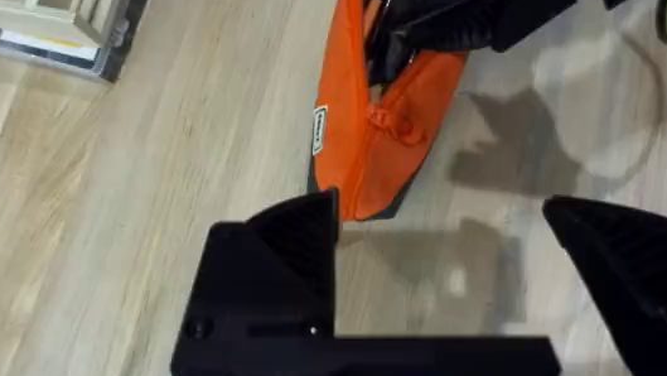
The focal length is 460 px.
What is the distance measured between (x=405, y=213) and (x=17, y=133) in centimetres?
36.5

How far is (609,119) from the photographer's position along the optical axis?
391 mm

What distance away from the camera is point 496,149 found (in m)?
0.394

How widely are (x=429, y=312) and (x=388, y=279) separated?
0.136 feet

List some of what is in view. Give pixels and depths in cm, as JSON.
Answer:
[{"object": "orange bag", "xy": [362, 112], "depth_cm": 30.6}]

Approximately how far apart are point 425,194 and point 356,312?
0.114 meters

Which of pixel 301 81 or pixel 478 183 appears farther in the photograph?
pixel 301 81

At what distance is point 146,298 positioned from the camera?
39.4cm

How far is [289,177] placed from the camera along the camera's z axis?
0.402 meters

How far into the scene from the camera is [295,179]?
40.1 cm

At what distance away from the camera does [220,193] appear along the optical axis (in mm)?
405

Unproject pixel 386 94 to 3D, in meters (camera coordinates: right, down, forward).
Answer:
(0.037, -0.065, 0.316)

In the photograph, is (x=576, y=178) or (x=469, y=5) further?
(x=576, y=178)

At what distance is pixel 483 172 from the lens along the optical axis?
1.283 feet

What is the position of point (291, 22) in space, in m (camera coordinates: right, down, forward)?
(-0.039, -0.155, 0.427)

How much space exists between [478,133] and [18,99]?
0.426m

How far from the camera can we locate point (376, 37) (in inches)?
15.02
